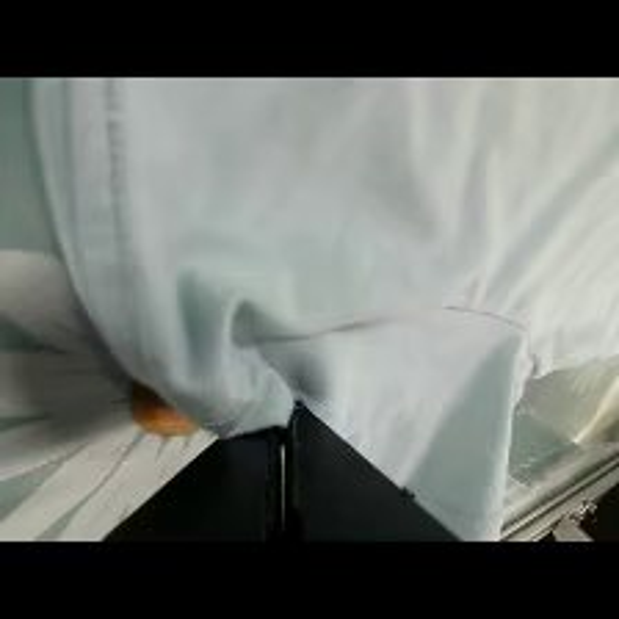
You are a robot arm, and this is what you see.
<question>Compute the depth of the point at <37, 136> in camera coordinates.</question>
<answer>About 9.0 centimetres from the camera.</answer>
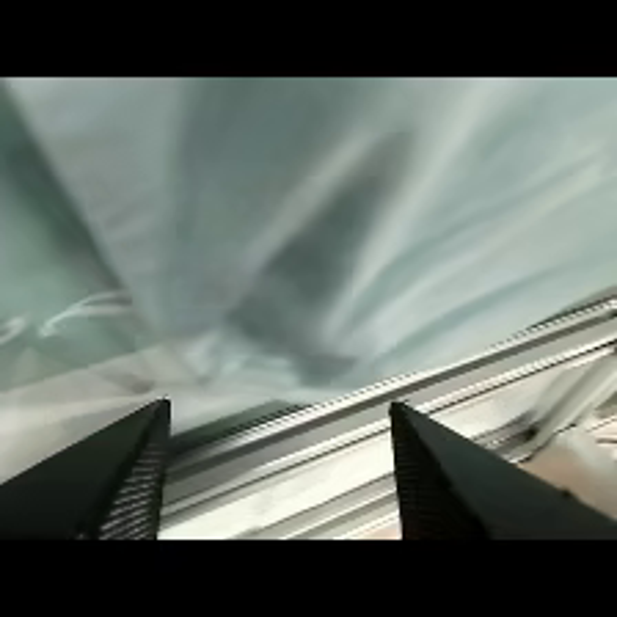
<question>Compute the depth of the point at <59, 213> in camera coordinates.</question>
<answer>About 11.7 centimetres from the camera.</answer>
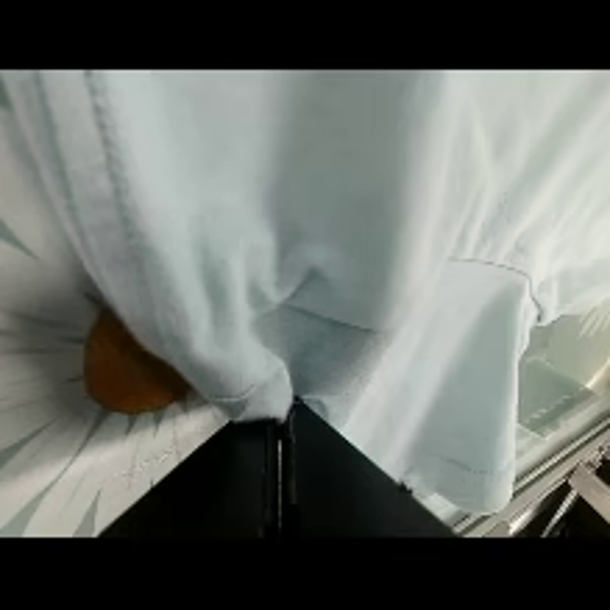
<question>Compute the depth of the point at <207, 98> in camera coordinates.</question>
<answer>About 10.2 centimetres from the camera.</answer>
